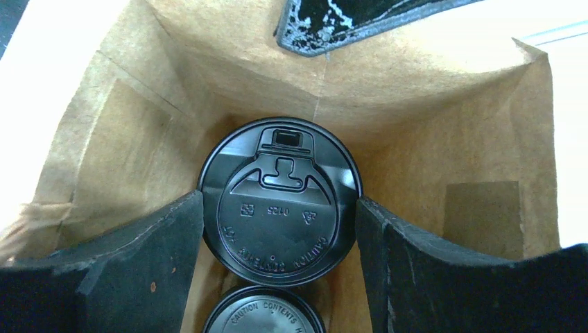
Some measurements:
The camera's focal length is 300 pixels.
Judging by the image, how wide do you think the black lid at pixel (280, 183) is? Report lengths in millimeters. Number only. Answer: 74
